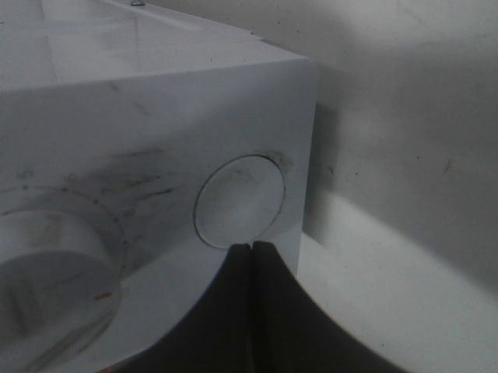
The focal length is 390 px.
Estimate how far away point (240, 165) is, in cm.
12.3
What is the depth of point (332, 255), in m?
0.17
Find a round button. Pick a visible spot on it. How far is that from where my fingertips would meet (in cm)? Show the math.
Where the fingertips would meet: pixel (249, 272), depth: about 12.0 cm
Round button: pixel (241, 198), depth: about 12.9 cm
Ahead = object depth - fingertip depth = 12.9 - 12.0 = 0.9 cm
Right of the fingertips: about -0.3 cm
Down from the fingertips: about -2.2 cm
Straight-line distance = sqrt(ahead^2 + right^2 + down^2) = sqrt(0.9^2 + (-0.3)^2 + (-2.2)^2) = 2.4 cm
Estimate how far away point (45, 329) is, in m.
0.09
